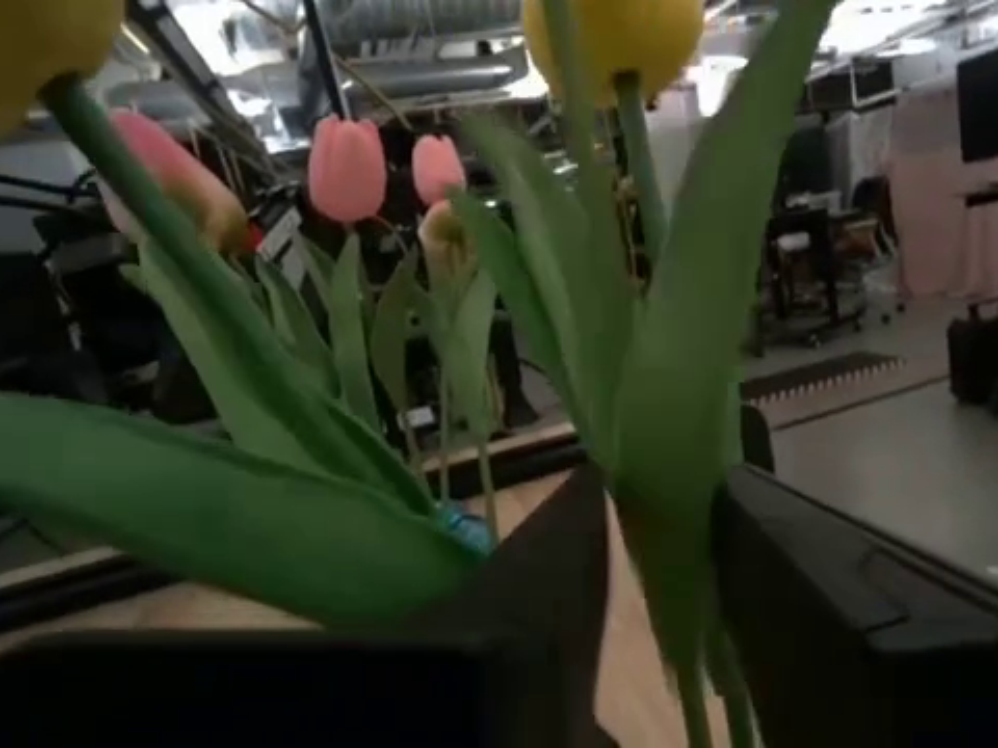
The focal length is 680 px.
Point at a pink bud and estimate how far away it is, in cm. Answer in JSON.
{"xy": [348, 163], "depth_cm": 30.4}
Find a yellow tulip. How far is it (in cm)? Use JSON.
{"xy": [639, 34], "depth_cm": 13.5}
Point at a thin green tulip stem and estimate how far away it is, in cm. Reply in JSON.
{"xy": [628, 79], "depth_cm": 13.9}
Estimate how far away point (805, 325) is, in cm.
496.0
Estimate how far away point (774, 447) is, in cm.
290.2
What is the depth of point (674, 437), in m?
0.103
